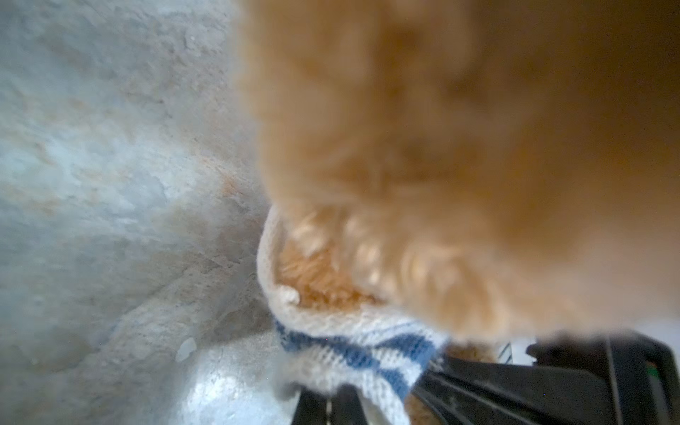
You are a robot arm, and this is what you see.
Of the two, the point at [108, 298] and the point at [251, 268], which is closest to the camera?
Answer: the point at [108, 298]
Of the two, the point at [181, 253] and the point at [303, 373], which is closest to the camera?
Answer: the point at [303, 373]
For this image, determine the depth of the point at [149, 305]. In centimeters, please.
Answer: 9.6 cm
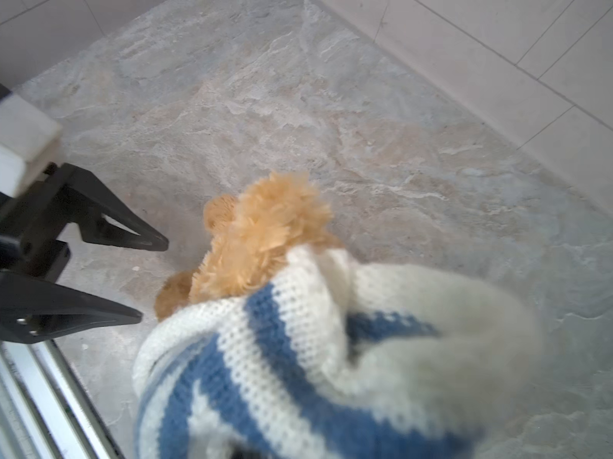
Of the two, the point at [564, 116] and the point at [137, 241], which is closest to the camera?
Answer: the point at [137, 241]
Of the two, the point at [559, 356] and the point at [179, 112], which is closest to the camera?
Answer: the point at [559, 356]
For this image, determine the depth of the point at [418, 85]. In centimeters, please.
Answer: 52.9 cm
